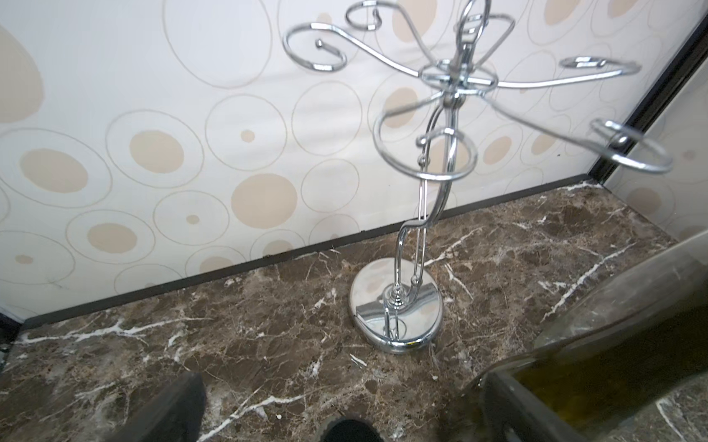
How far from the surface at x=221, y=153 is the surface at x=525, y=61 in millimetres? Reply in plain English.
distance from the surface at x=525, y=61 to the surface at x=221, y=153 is roughly 468 mm
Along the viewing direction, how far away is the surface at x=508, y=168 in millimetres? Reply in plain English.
Seen from the camera, the surface at x=508, y=168 lies at a depth of 601 mm.
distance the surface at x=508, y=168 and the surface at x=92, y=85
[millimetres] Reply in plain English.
Measured in 3D, the distance from the surface at x=508, y=168 to the surface at x=92, y=85 is 672 mm.
